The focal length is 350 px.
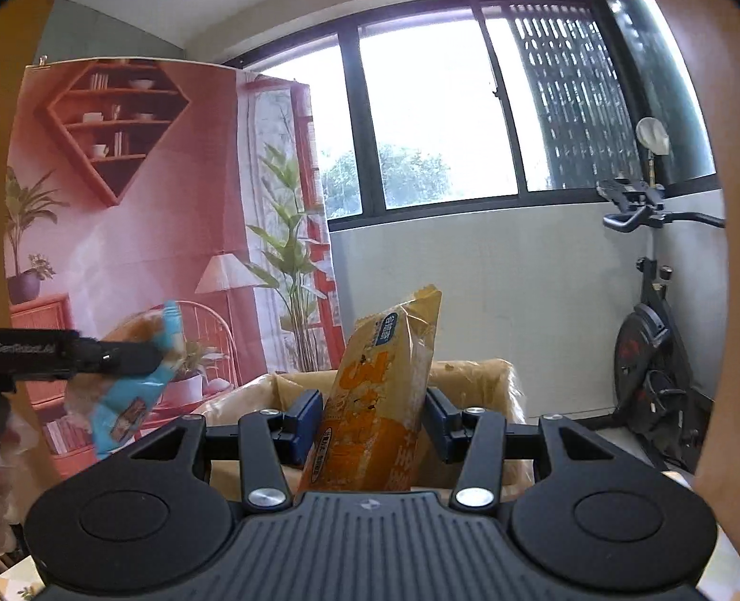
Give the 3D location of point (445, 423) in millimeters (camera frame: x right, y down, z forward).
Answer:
(22, 36, 97)

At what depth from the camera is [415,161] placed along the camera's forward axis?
1.64 metres

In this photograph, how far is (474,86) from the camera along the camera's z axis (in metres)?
1.49

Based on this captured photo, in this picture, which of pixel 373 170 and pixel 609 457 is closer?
pixel 609 457

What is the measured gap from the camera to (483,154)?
1541 mm

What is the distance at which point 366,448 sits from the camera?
10.5cm

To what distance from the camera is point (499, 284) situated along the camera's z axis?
1459mm

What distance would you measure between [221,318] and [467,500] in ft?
3.81

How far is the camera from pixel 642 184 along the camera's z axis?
3.278ft

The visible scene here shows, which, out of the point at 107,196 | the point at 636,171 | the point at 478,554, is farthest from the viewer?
the point at 636,171

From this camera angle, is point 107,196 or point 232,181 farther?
point 232,181

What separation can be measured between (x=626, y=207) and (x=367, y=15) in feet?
5.57

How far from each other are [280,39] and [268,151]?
1131mm

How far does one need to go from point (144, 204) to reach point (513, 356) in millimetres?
1550

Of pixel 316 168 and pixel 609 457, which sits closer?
pixel 609 457

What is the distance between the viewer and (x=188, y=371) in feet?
3.28

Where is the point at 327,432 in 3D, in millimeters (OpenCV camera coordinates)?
(-15, 47, 119)

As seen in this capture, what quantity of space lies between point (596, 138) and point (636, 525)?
1.91 metres

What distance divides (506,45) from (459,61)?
29.3cm

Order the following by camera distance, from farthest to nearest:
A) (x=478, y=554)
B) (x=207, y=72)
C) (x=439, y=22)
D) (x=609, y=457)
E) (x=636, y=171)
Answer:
(x=439, y=22) > (x=636, y=171) > (x=207, y=72) > (x=609, y=457) > (x=478, y=554)

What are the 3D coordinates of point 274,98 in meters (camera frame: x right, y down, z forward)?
(-0.387, -0.823, 1.239)

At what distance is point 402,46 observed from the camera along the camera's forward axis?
1554 millimetres

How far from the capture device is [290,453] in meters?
0.09
